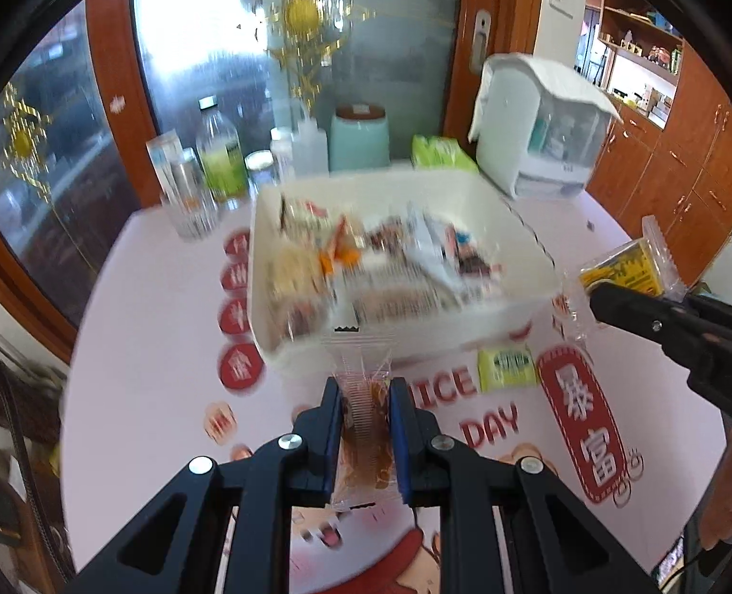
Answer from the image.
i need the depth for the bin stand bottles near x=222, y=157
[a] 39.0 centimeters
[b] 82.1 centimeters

a

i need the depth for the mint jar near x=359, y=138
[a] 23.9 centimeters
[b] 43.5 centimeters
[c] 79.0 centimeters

b

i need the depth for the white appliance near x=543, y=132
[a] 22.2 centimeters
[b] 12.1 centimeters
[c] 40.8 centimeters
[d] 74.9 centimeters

c

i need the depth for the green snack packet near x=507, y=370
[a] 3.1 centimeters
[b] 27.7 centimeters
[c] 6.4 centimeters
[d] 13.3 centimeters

b

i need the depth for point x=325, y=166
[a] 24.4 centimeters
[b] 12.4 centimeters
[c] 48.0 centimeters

c

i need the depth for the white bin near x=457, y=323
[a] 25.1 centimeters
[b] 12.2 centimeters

a

